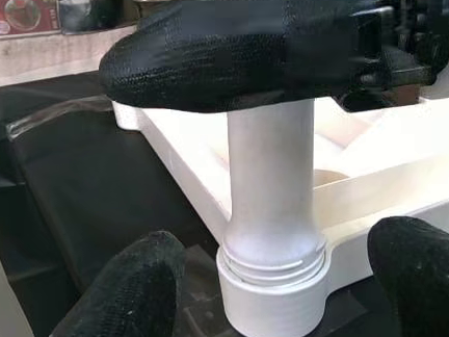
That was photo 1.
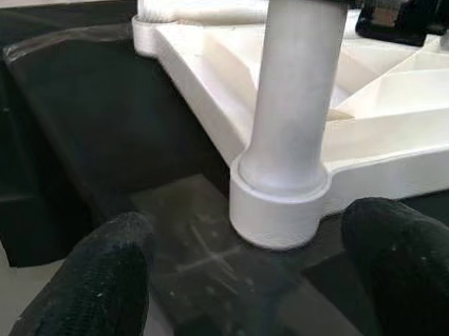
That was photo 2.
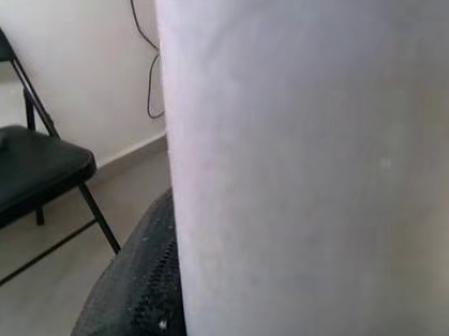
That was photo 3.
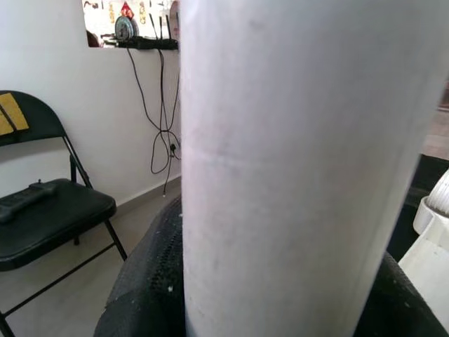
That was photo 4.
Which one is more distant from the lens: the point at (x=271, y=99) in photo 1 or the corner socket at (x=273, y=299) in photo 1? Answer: The corner socket at (x=273, y=299) in photo 1.
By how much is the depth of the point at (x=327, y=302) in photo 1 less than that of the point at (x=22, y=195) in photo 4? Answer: 26.5 in.
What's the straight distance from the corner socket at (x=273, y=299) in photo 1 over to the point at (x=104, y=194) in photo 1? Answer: About 7.6 in.
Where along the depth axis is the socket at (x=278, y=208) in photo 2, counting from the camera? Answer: About 8.6 in.
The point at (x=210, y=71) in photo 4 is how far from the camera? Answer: About 2.1 in.
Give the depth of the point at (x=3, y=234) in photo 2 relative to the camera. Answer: About 33.6 in.
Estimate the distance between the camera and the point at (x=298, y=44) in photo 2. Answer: About 7.0 in.
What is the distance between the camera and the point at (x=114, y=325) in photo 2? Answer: About 2.8 in.
